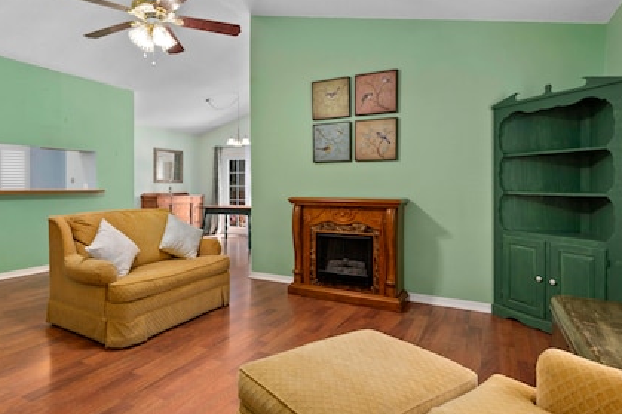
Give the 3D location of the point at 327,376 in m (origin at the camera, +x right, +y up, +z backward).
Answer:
(0.04, -0.55, -1.37)

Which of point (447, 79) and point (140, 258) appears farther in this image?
point (447, 79)

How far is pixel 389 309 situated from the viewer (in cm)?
367

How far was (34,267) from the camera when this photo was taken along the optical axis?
448cm

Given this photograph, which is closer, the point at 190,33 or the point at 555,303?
the point at 555,303

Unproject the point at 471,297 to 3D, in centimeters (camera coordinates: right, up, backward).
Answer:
(134, -77, -380)

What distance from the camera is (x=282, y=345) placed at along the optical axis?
279 cm

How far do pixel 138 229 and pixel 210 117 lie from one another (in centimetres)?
563

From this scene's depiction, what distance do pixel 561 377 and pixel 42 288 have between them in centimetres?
427

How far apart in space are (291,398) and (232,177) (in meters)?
8.57

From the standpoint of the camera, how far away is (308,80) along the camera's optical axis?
4.27m

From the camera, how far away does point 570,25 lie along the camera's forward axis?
3.45 m

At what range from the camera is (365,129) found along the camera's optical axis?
4.06 meters

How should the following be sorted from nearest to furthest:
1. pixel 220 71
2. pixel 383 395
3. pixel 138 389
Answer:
pixel 383 395
pixel 138 389
pixel 220 71

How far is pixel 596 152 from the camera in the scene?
329 centimetres

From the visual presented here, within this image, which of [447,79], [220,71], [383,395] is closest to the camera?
[383,395]

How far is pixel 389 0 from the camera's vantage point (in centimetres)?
353

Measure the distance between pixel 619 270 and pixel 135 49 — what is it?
16.2 feet

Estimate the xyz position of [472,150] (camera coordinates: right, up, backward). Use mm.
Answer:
(1353, 497, -3729)

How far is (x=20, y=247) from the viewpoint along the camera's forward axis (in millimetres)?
4288

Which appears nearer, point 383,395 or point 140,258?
point 383,395

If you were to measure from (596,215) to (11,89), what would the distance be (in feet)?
18.5

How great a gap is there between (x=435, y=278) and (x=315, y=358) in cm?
262
